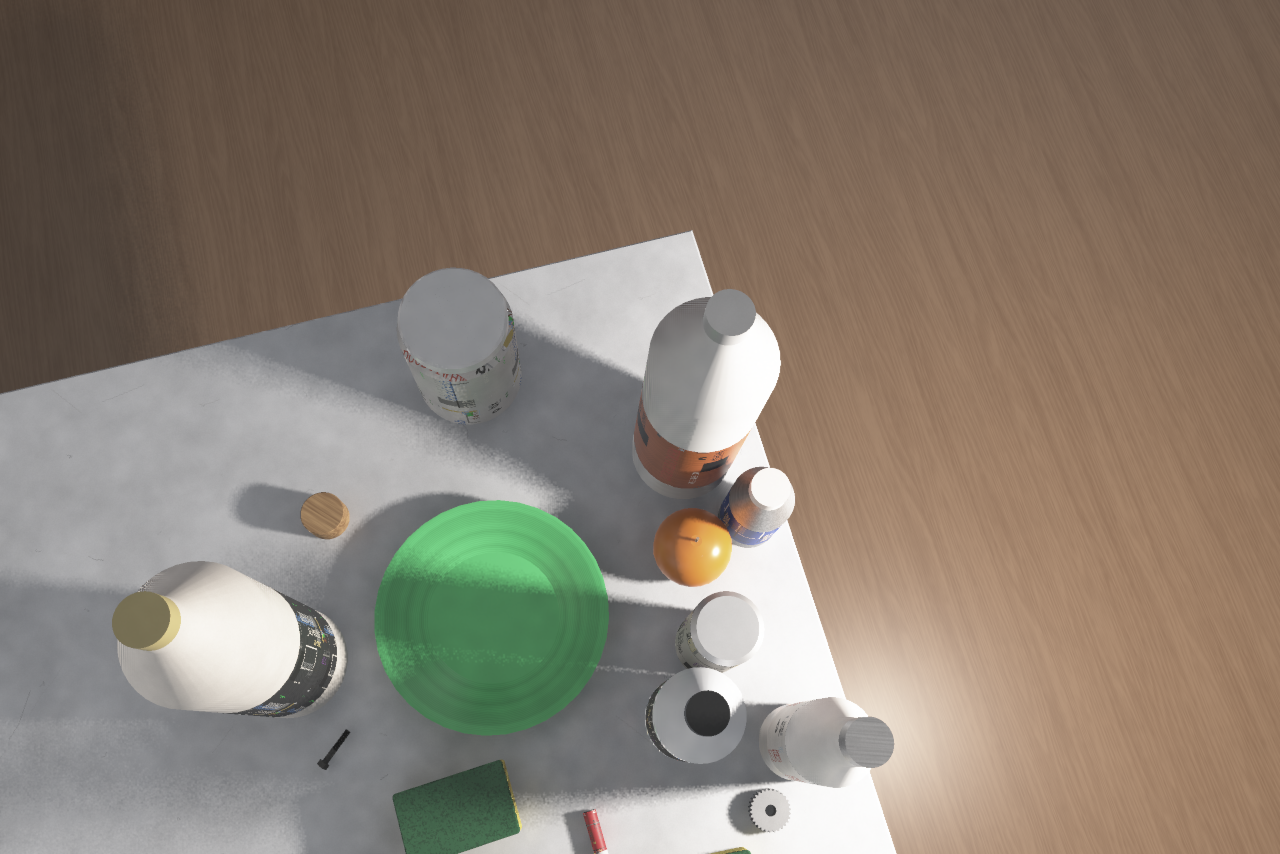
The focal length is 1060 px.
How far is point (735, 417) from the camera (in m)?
0.69
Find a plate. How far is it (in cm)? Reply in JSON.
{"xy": [491, 617], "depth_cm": 87.5}
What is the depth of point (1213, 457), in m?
1.63
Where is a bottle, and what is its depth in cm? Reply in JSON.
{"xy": [757, 506], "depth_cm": 80.9}
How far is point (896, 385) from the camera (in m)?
1.63
